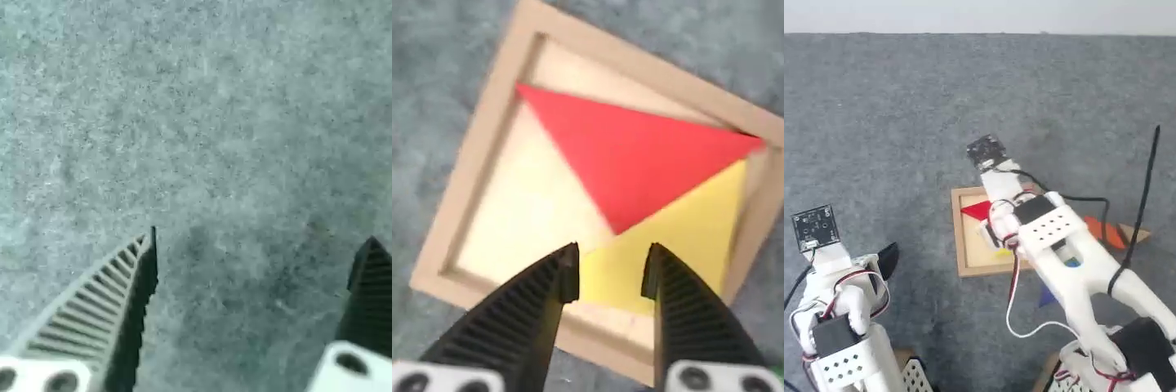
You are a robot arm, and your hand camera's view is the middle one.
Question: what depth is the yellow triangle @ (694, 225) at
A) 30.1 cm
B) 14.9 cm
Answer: B

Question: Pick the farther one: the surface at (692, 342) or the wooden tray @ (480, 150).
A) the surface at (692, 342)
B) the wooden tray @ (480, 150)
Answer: B

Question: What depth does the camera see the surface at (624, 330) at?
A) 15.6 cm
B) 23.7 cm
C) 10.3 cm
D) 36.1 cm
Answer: A

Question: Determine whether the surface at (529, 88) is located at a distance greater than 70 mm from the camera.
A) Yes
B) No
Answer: A

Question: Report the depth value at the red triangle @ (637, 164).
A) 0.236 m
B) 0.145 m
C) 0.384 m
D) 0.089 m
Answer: B

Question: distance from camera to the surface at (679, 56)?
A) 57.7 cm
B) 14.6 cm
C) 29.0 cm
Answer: B

